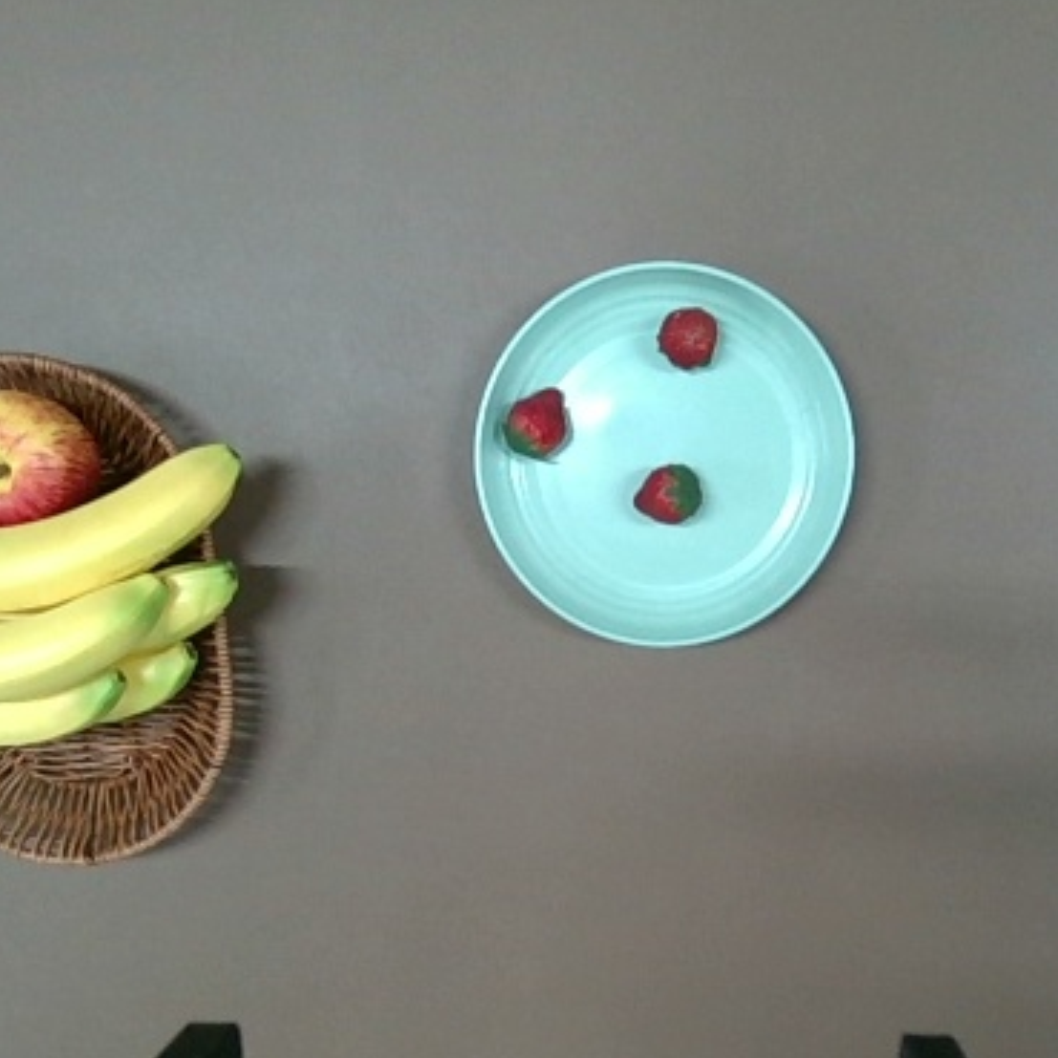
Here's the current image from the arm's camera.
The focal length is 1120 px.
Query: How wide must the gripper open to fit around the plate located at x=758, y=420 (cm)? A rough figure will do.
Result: 20
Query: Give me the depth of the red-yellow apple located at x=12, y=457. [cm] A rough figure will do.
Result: 55
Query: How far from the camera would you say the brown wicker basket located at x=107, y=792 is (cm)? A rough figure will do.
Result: 64
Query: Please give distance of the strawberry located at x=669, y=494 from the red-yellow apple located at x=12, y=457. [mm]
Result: 329
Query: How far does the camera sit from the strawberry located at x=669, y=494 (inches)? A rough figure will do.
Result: 23
